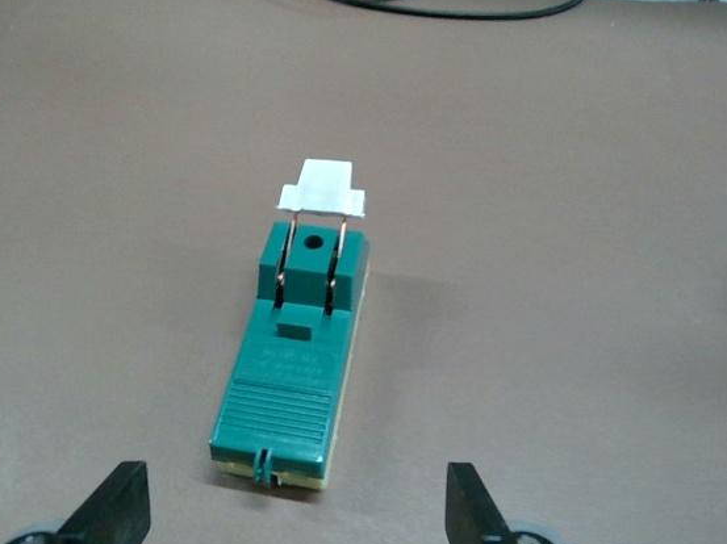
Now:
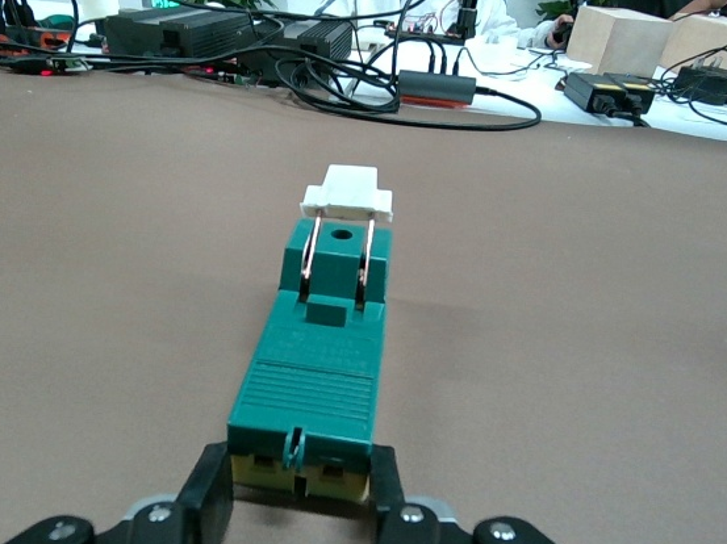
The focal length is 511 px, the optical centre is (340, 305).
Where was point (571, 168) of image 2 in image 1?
[601, 78]
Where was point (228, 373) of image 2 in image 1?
[221, 361]
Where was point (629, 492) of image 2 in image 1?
[548, 484]
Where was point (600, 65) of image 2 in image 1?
out of view
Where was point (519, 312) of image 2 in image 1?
[497, 286]
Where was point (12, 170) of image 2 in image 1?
[18, 111]
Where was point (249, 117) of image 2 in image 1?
[253, 14]
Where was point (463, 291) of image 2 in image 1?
[447, 261]
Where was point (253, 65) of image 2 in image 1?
out of view
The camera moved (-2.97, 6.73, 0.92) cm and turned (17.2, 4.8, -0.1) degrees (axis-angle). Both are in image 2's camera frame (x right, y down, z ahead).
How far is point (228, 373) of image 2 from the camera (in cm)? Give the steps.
In image 1: (221, 361)
Lens distortion: small
With the camera's turn undone = (221, 361) rotated by (-17.2, -4.8, 0.1) degrees = (162, 530)
Disparity in y = 530 - 373 = 157 px
Pixels from centre = 530 - 305 = 225 px
Depth = (focal length · move down - pixels from centre · move ahead) / disparity = (511 · 6.73 - 225 · 0.92) / 157 = (3439.03 - 207) / 157 = 3232.03 / 157 = 20.6 cm
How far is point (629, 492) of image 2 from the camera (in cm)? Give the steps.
In image 1: (548, 484)
Lens distortion: small
With the camera's turn undone = (548, 484) rotated by (-17.2, -4.8, 0.1) degrees = (529, 673)
Disparity in y = 673 - 492 = 181 px
Pixels from centre = 673 - 305 = 368 px
Depth = (focal length · move down - pixels from centre · move ahead) / disparity = (511 · 6.73 - 368 · 0.92) / 181 = (3439.03 - 338.56) / 181 = 3100.47 / 181 = 17.1 cm
